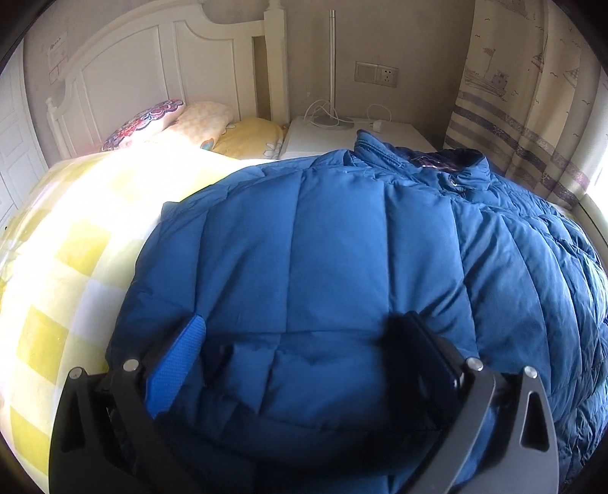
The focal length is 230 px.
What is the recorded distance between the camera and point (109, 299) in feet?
0.466

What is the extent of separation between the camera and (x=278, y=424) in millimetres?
71

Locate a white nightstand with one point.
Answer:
(354, 133)

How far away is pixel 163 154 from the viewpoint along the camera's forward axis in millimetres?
256

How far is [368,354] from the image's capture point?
9.1cm

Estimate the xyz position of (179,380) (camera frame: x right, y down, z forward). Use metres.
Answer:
(-0.050, 0.053, 0.073)

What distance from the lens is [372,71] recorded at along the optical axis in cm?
70.6

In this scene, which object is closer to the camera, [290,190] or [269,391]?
[269,391]

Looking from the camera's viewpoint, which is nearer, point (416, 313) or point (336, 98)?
point (416, 313)

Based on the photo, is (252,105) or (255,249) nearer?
(255,249)

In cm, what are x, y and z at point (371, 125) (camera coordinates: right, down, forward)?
(25.1, -45.0, 76.3)

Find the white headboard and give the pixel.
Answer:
(152, 64)

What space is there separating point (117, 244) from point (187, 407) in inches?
6.94

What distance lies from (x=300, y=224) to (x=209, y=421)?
0.336 feet

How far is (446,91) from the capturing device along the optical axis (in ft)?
2.306

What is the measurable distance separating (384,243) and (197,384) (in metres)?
0.114

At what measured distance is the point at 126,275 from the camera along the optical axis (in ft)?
0.520

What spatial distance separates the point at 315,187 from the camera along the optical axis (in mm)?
135

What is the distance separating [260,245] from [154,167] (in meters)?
0.229
